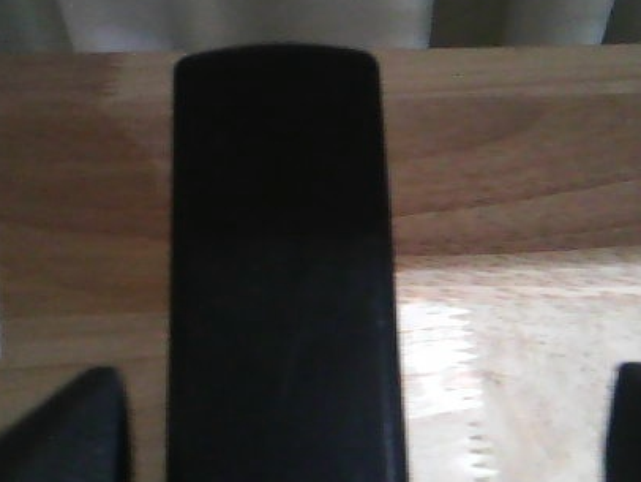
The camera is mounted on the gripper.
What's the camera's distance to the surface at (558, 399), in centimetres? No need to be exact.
18 centimetres.
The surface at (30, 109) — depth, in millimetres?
260 millimetres.
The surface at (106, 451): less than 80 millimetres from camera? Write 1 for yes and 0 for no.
0
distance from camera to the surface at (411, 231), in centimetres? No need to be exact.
21 centimetres.
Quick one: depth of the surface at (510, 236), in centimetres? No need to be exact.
21 centimetres.
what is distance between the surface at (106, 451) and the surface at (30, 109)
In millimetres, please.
184 millimetres.
